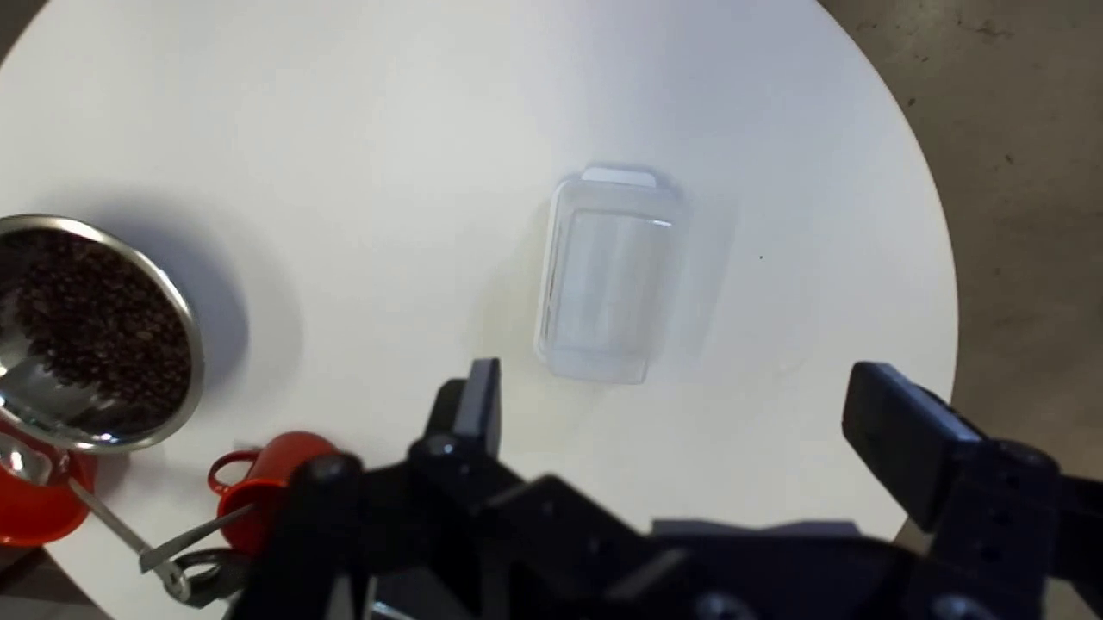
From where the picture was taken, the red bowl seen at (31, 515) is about 582mm away.
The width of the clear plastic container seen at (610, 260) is 109mm.
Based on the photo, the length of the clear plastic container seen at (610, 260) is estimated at 184mm.
